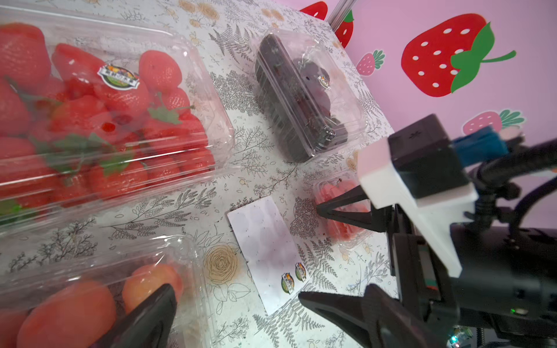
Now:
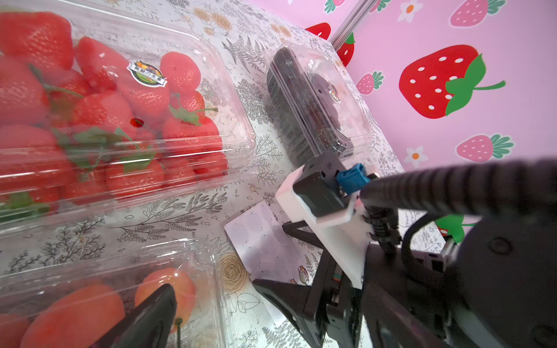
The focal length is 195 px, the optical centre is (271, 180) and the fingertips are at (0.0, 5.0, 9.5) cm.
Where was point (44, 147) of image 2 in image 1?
[23, 157]
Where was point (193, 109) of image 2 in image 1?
[176, 107]
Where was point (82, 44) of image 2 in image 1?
[57, 51]
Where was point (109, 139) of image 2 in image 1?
[89, 144]
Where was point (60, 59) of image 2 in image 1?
[35, 68]
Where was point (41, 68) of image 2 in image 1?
[17, 79]
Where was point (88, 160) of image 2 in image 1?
[69, 165]
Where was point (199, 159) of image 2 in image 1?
[183, 156]
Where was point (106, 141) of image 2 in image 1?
[86, 146]
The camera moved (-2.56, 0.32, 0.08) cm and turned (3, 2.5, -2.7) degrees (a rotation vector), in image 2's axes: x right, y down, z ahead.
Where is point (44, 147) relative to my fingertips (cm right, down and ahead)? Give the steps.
Match in image 1: (23, 157)
Lens distortion: small
Corrected for the turn = (23, 157) rotated by (-3, -2.5, 2.7) degrees = (2, 154)
Disparity in x = 2 - 44 = -42 px
Pixels from centre = 2 - 271 = -269 px
Depth = (focal length × move right - pixels from centre × move ahead) / disparity = (195 × (-2.56) - (-269) × 0.08) / (-42) = (-499.2 - (-21.52)) / (-42) = -477.68 / (-42) = 11.4 cm
Right of the camera = (x - centre x) × depth / focal length = (44 - 271) × 11.4 / 195 = -13.3 cm
Down from the camera = (y - centre y) × depth / focal length = (147 - 180) × 11.4 / 195 = -1.9 cm
Offset = (right, down, depth) - fingertips = (-13.3, -1.9, 11.4) - (0.0, 5.0, 9.5) = (-13.3, -6.9, 1.9) cm
Would closing now pinch that exact spot? no
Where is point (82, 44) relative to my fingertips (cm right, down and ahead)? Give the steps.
Match in image 1: (57, 51)
Lens distortion: small
Corrected for the turn = (57, 51) rotated by (-3, -2.5, 2.7) degrees = (52, 49)
Disparity in x = 52 - 82 = -30 px
Pixels from centre = 52 - 271 = -219 px
Depth = (focal length × move right - pixels from centre × move ahead) / disparity = (195 × (-2.56) - (-219) × 0.08) / (-30) = (-499.2 - (-17.52)) / (-30) = -481.68 / (-30) = 16.1 cm
Right of the camera ≈ -15.7 cm
Down from the camera ≈ -10.6 cm
Offset = (right, down, depth) - fingertips = (-15.7, -10.6, 16.1) - (0.0, 5.0, 9.5) = (-15.7, -15.6, 6.6) cm
Would closing now pinch that exact spot? no
